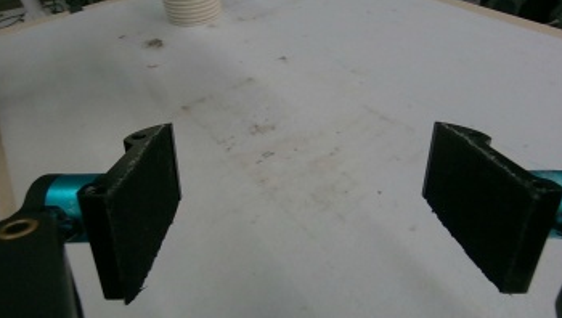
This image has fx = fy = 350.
Can you tell how far the point at <328, 101> is from the camera?
Answer: 30.3 centimetres
How far back from the lens is the point at <214, 317>?
Answer: 17.3 centimetres
How far away does the point at <456, 93> sit from the point where this was shot?
Answer: 30.2 centimetres
